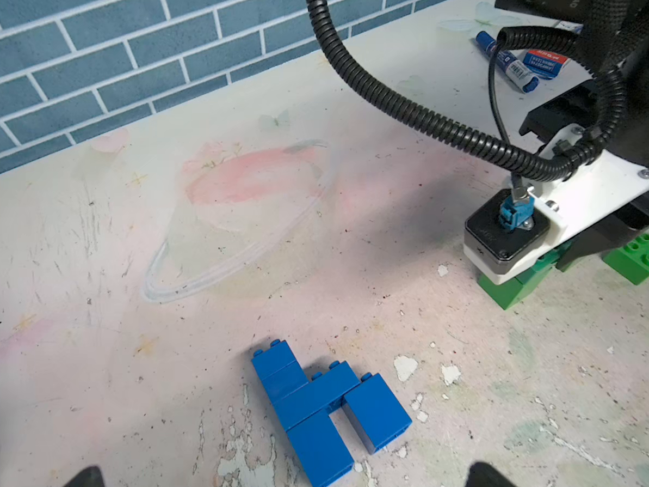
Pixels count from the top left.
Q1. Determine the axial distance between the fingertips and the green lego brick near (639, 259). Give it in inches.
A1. 8.4 inches

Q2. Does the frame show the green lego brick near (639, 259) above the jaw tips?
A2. yes

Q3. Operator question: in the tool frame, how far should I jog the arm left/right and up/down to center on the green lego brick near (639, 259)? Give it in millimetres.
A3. 298 millimetres to the right, 50 millimetres down

